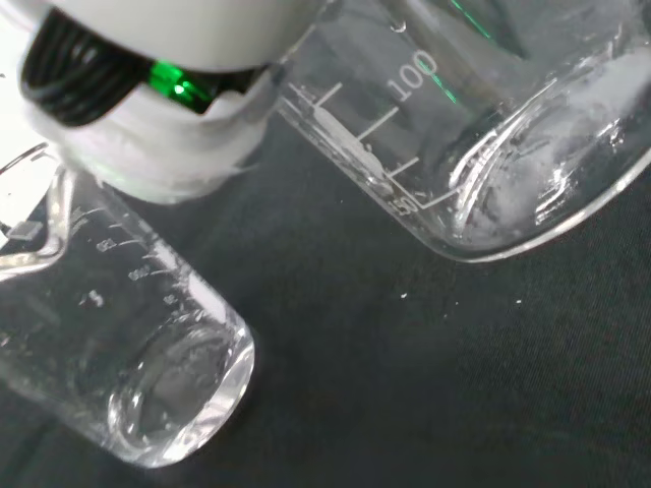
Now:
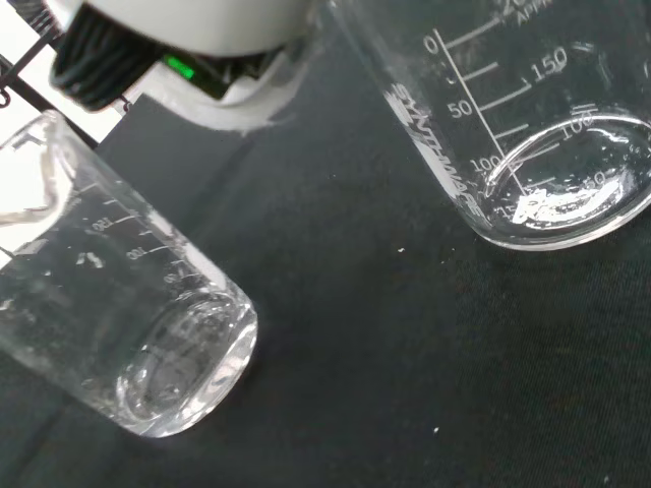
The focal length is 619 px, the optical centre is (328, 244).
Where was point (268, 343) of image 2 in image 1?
[267, 371]
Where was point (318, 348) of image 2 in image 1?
[317, 384]
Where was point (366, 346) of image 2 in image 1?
[366, 388]
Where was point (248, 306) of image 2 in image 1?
[246, 334]
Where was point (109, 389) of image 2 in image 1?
[101, 413]
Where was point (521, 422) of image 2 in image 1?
out of view
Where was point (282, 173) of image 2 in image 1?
[287, 191]
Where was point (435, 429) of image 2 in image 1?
out of view
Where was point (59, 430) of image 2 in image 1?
[48, 444]
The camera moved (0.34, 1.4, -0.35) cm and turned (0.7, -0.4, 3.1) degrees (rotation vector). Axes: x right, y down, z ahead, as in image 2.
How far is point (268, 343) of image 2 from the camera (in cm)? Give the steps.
In image 1: (267, 371)
Lens distortion: small
With the camera's turn undone = (267, 371) rotated by (-0.7, 0.4, -3.1) degrees = (278, 382)
Disparity in y = 382 - 343 = 39 px
Pixels from centre = 382 - 244 = 138 px
Depth = (focal length · move down - pixels from centre · move ahead) / disparity = (619 · 1.4 - 138 · (-0.35)) / 39 = (866.6 - (-48.3)) / 39 = 914.9 / 39 = 23.5 cm
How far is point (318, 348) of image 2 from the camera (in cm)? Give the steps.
In image 1: (317, 384)
Lens distortion: small
With the camera's turn undone = (317, 384) rotated by (-0.7, 0.4, -3.1) degrees = (329, 392)
Disparity in y = 392 - 348 = 44 px
Pixels from centre = 392 - 244 = 148 px
Depth = (focal length · move down - pixels from centre · move ahead) / disparity = (619 · 1.4 - 148 · (-0.35)) / 44 = (866.6 - (-51.8)) / 44 = 918.4 / 44 = 20.9 cm
